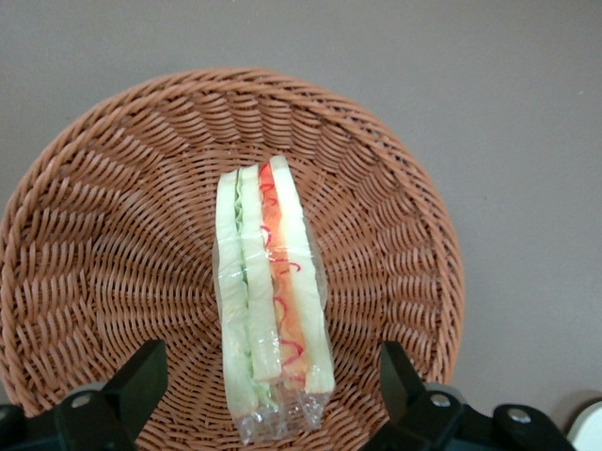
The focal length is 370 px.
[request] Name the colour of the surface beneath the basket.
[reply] The surface is grey.
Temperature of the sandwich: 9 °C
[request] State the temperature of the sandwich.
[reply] The sandwich is at 9 °C.
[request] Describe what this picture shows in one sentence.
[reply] A sandwich in clear plastic wrapping lies in a round woven basket on a grey surface, with two black gripper fingers at the bottom of the view.
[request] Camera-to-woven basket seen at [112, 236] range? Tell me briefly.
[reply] About 263 millimeters.
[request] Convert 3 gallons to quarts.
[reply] 12 quarts
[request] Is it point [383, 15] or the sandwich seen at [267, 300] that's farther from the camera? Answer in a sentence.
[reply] Point [383, 15] lies farther out.
